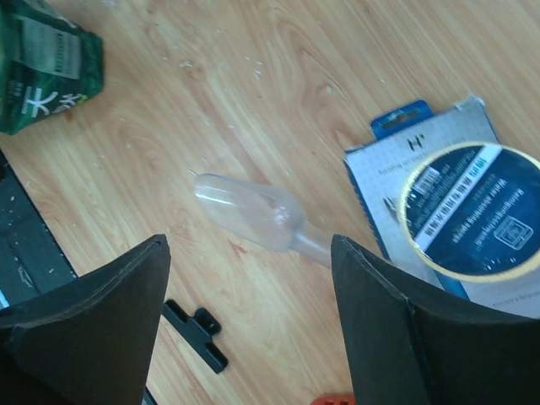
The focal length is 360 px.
1. A scan reads the image's pixels row by row starting from the top. Which does it reach first, the tape roll or the black clip?
[A] the tape roll
[B] the black clip
[A] the tape roll
2. Turning the photo upside down by spinning it 180 degrees, on which side would the blue-and-grey card pack appear, right or left?
[A] left
[B] right
[A] left
3. If this picture were rotated 180 degrees, would the blue-and-grey card pack end up to the left or right of the black clip?
[A] left
[B] right
[A] left
4. If the tape roll were perfectly sharp in this shot, would any blur on the black clip come from it being in front of the focus or behind the focus?
[A] behind the focus
[B] in front of the focus
[A] behind the focus
5. From the camera's viewpoint, on which side of the black clip is the tape roll not located: left or right?
[A] left
[B] right
[A] left
6. Would cropping away the right half of this picture keep the tape roll in view?
[A] no
[B] yes
[A] no
